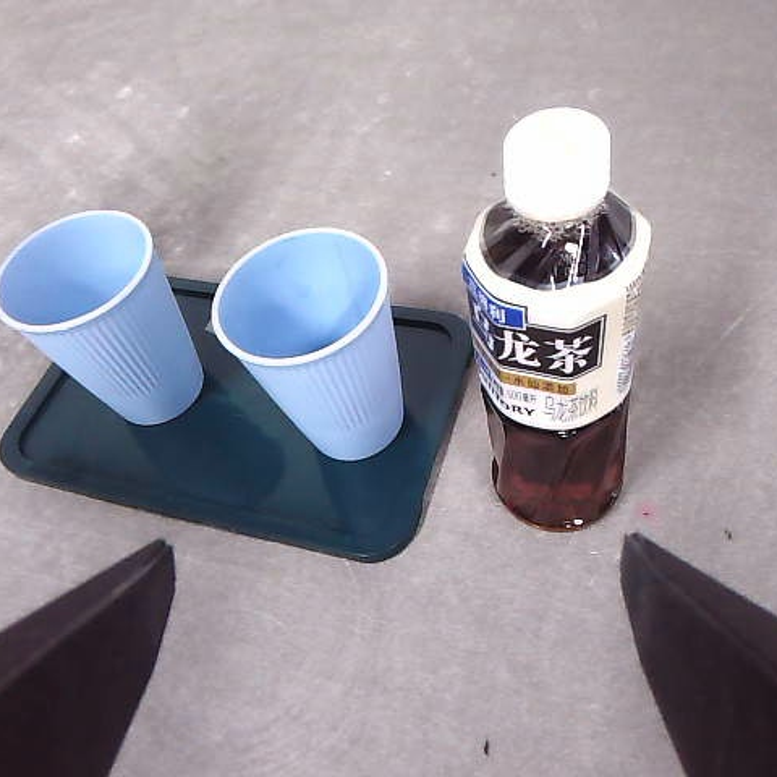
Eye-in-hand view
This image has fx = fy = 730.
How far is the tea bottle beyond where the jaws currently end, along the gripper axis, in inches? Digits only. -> 4.8
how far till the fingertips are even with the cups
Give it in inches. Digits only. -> 9.3
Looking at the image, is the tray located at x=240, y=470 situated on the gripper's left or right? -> left
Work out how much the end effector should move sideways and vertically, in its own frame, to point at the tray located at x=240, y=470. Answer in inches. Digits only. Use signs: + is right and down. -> -3.5, 4.7
